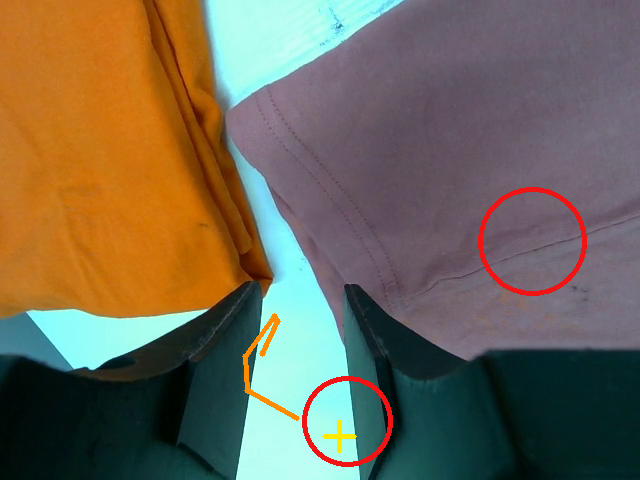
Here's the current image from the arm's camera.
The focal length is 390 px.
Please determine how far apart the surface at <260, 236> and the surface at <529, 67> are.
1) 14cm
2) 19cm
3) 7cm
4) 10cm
1
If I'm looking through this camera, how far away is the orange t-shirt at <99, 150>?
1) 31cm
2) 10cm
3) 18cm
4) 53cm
3
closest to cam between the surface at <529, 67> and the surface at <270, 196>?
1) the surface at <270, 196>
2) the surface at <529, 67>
2
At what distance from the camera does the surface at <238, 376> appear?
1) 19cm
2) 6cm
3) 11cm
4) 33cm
3
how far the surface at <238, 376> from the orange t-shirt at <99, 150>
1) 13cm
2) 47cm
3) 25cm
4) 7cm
1
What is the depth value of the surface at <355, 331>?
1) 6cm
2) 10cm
2
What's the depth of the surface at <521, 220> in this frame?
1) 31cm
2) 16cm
2
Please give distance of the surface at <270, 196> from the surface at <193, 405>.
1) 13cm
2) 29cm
1
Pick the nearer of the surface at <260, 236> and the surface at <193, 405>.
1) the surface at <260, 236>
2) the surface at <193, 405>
2
